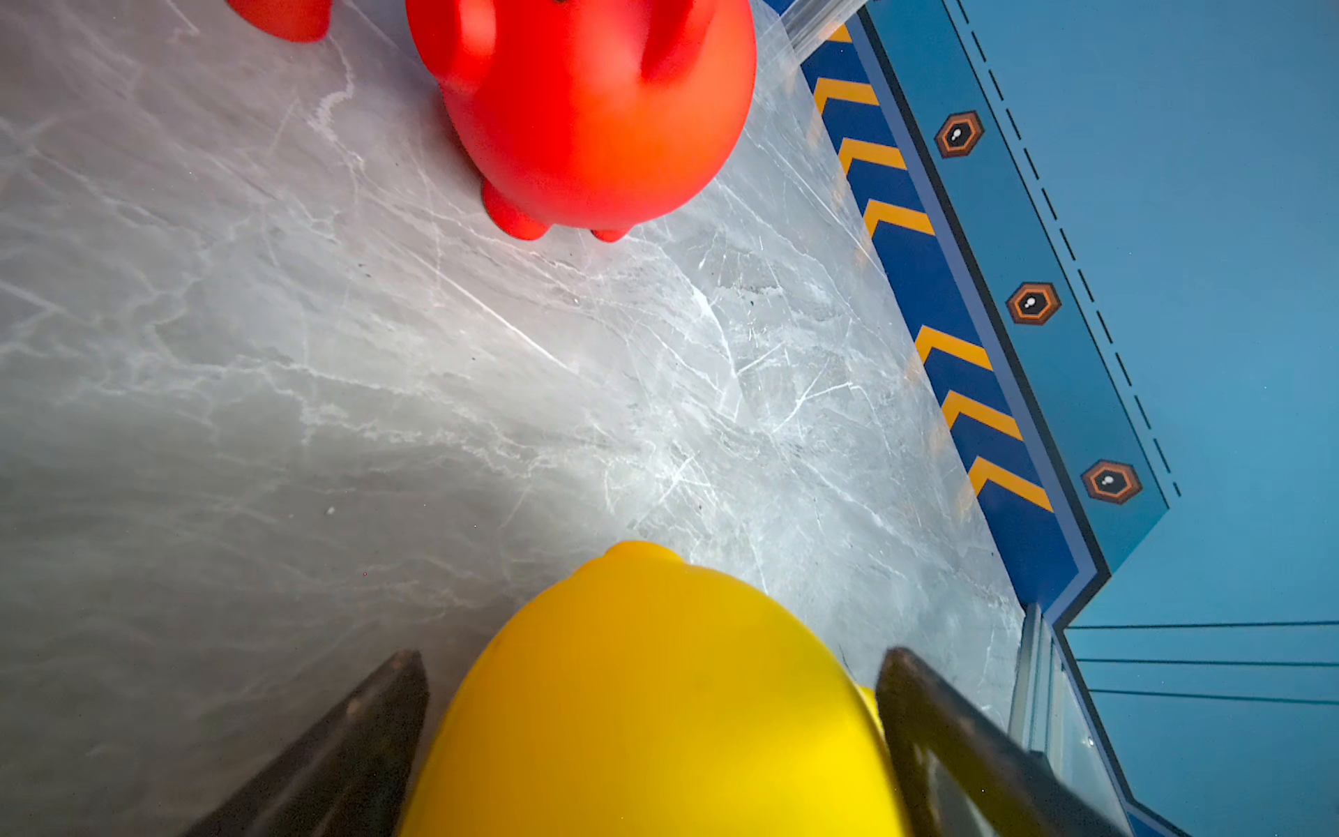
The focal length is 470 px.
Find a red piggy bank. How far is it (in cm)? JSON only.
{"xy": [597, 94], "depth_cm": 12.4}
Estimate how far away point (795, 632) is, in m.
0.092
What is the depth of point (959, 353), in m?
0.557
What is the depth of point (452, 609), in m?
0.127
